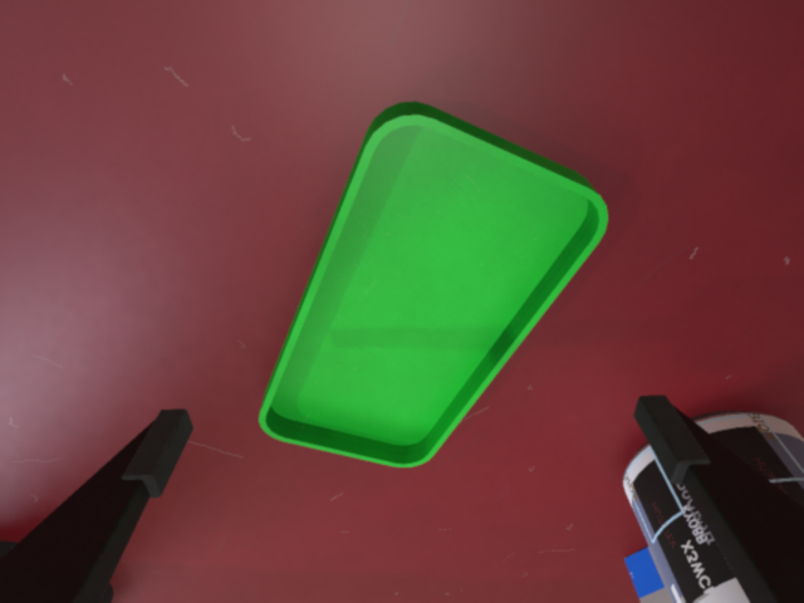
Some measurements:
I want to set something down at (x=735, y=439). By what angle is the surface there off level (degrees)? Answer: Roughly 90 degrees.
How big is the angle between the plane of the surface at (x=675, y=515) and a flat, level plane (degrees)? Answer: Roughly 90 degrees.
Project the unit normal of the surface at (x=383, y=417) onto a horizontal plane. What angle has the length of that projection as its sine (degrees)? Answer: Roughly 0 degrees.
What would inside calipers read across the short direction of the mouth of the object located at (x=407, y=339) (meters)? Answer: Roughly 0.06 meters.
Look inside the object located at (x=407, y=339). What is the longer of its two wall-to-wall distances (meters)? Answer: Roughly 0.11 meters.
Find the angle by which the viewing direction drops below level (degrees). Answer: Roughly 53 degrees.
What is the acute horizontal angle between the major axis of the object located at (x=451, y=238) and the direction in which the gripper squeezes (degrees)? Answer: Roughly 64 degrees.
